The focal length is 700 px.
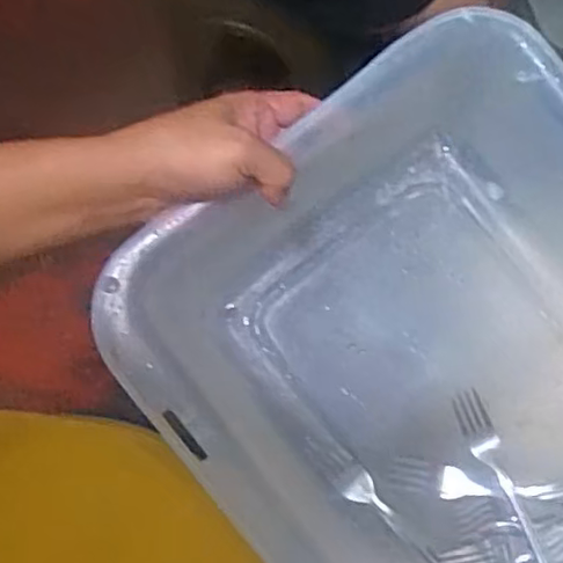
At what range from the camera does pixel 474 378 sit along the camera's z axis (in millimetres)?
517

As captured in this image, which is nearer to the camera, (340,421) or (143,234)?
(143,234)

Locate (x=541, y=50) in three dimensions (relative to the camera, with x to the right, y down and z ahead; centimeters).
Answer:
(15.5, -13.5, 40.6)

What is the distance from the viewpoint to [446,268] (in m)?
0.532

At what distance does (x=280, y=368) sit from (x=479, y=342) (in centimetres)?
15.4

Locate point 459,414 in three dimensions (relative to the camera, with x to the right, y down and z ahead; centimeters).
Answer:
(13.8, 10.3, 51.4)

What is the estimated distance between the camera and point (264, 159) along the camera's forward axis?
0.384 m

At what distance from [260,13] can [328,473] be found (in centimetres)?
96.4

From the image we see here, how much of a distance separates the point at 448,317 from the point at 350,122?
18.4 cm

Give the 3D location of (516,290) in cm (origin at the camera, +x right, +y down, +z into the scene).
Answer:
(18.5, 0.7, 52.3)

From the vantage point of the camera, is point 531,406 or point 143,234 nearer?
point 143,234

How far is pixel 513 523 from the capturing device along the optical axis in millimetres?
500

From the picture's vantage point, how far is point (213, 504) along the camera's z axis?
37.5 cm

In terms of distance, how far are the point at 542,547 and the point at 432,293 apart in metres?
0.214

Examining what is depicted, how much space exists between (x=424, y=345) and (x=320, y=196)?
0.453 feet

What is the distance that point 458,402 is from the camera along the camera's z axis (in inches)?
20.34

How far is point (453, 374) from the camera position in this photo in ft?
1.709

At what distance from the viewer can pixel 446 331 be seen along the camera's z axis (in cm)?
52.7

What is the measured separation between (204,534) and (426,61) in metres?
0.293

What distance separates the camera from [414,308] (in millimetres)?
533

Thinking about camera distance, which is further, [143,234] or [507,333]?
[507,333]
